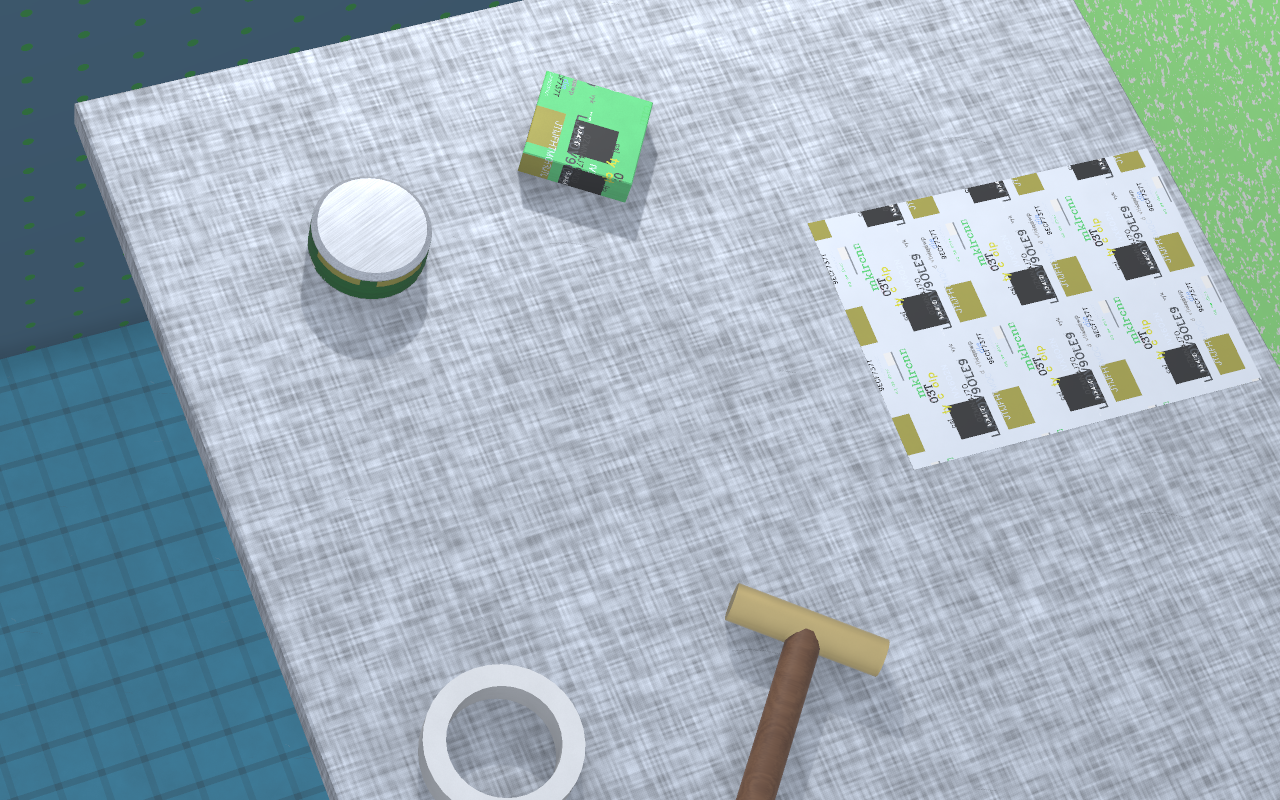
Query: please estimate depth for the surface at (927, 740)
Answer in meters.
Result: 1.73 metres.
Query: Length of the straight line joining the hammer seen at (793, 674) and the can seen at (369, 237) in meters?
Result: 0.42 metres.
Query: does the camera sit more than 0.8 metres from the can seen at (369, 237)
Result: Yes.
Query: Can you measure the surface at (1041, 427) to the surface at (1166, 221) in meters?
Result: 0.22 metres.
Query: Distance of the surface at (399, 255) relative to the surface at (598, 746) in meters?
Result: 0.37 metres.
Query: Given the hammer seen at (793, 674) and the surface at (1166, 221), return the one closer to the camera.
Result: The hammer seen at (793, 674).
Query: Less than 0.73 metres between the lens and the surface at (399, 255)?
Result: No.
